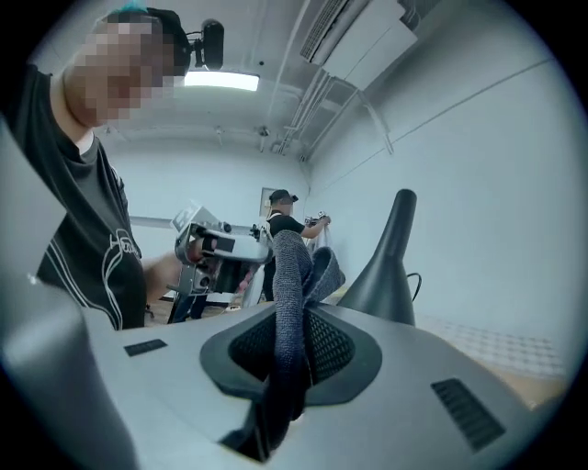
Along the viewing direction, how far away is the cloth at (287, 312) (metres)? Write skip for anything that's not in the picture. 0.08 metres
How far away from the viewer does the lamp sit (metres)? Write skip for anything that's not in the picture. 0.17 metres
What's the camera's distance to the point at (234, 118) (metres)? 1.93 metres
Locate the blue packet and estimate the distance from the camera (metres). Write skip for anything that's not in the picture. skip
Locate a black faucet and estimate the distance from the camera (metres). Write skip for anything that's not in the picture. skip
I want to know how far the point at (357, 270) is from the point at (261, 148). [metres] 2.65 metres
